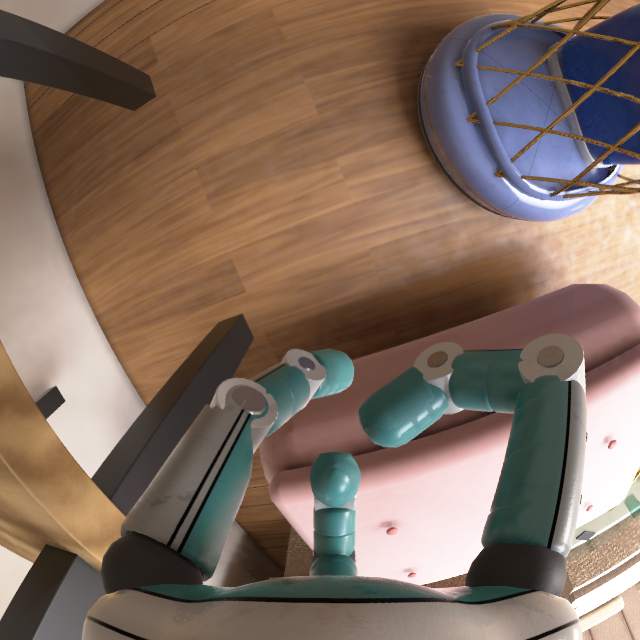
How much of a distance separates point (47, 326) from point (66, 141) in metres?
0.637

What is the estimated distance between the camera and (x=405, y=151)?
75.2 centimetres

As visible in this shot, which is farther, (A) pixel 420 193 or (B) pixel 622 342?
(A) pixel 420 193

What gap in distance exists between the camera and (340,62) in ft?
2.191

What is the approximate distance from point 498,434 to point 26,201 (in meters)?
1.450

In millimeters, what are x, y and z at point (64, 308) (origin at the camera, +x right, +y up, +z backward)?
(-855, 38, -844)

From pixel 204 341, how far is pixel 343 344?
0.562 m

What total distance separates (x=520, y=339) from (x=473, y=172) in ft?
1.232

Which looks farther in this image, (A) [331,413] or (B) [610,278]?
(B) [610,278]

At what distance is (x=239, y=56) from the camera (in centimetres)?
66.6

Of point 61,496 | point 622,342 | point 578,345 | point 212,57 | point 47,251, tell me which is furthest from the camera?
point 47,251

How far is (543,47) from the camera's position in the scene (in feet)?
1.437

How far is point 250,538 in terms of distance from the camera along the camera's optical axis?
1.400 m

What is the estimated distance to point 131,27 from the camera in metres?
0.604

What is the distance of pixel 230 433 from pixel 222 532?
2.3 centimetres

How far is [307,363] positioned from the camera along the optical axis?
0.112 metres

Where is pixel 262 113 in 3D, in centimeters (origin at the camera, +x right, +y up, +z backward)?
(-15.4, 55.2, -73.2)

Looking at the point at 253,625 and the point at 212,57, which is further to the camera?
the point at 212,57

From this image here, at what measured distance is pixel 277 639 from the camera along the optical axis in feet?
0.059

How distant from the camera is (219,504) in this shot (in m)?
0.054

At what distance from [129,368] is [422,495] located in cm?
105.7

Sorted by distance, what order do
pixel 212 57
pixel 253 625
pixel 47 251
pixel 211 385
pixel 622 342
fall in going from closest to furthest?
1. pixel 253 625
2. pixel 211 385
3. pixel 622 342
4. pixel 212 57
5. pixel 47 251

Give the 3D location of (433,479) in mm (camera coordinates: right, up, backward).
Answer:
(196, -275, -486)
